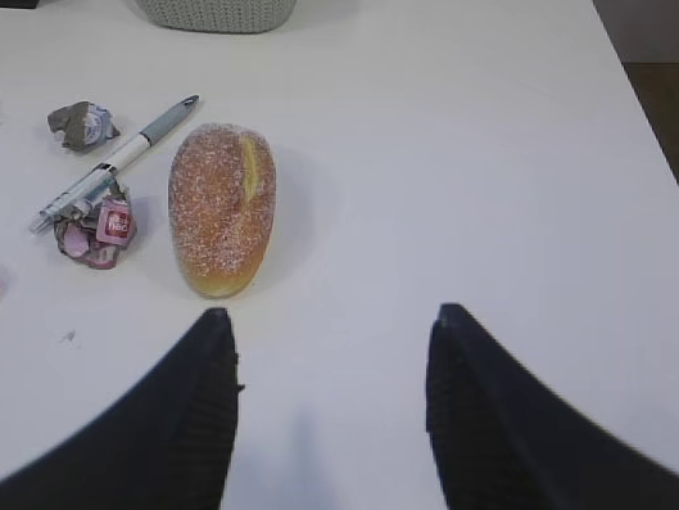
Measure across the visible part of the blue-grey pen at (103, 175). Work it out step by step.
Real size ≈ 14.5 cm
Edges: (33, 232), (197, 100)
Apparent size = √((197 − 33)² + (232 − 100)²) = 211 px
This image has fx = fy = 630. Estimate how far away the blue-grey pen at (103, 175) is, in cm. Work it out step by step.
Distance = focal length × real size / apparent size = 630 × 14.5 / 211 = 43.3 cm
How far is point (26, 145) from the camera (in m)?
0.44
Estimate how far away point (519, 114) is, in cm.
48.0
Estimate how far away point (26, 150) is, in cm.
43.5
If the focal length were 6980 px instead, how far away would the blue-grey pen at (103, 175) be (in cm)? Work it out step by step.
Distance = focal length × real size / apparent size = 6980 × 14.5 / 211 = 479.7 cm
